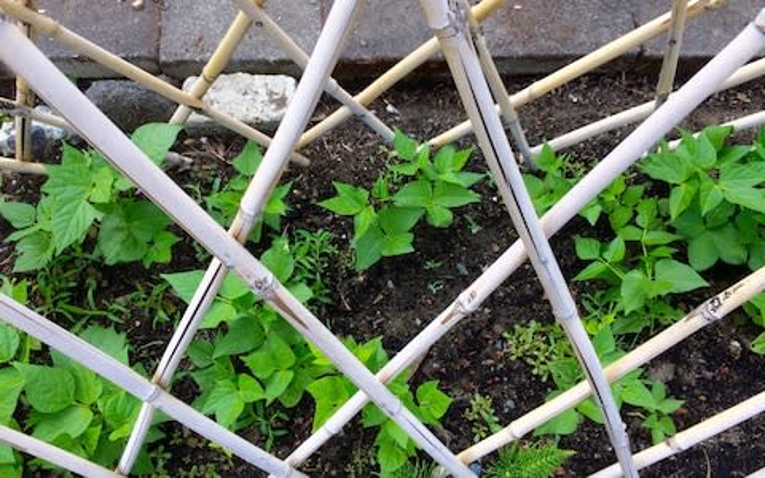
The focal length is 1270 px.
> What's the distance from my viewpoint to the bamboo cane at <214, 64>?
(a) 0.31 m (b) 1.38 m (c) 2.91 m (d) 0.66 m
(b) 1.38 m
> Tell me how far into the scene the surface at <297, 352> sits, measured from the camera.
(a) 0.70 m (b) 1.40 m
(b) 1.40 m
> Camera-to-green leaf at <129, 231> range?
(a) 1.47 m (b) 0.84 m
(a) 1.47 m
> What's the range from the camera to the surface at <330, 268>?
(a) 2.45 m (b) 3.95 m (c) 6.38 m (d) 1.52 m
(d) 1.52 m
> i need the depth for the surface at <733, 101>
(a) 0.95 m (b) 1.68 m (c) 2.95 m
(b) 1.68 m
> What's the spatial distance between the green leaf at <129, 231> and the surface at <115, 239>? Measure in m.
0.02 m
